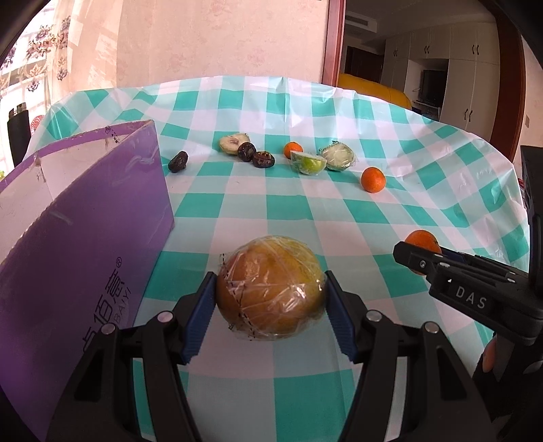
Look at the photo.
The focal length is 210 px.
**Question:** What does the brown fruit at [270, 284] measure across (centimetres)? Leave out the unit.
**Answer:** 5.5

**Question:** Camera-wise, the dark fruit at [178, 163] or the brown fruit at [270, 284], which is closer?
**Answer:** brown fruit

